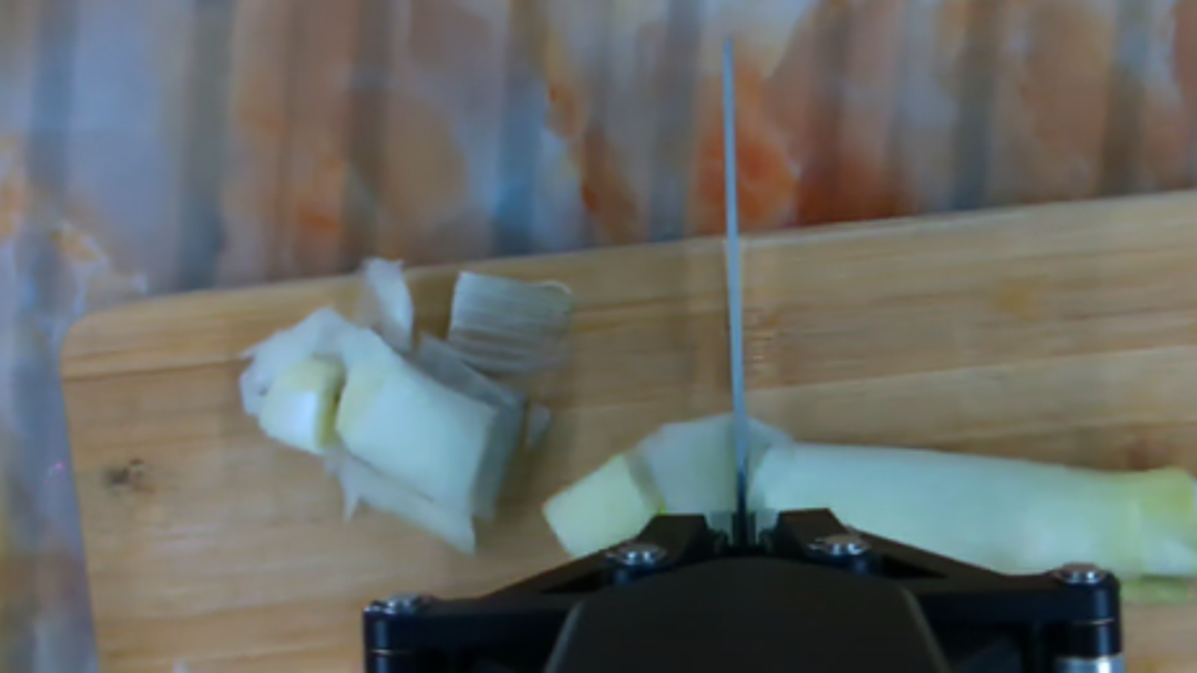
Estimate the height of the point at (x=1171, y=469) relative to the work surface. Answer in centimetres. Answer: 2.3cm
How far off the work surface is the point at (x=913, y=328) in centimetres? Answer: 1.6cm
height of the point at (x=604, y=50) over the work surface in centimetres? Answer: 0.0cm
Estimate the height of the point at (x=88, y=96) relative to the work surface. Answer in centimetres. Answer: 0.0cm
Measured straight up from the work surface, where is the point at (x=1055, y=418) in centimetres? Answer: 1.6cm
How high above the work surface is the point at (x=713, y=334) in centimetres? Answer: 1.7cm
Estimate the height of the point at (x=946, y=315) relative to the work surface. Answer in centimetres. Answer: 1.6cm
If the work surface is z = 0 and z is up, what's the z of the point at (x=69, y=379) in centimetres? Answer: 1.7cm
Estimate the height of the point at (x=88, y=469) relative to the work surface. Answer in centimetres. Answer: 1.7cm
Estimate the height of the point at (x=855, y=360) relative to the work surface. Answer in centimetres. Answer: 1.6cm
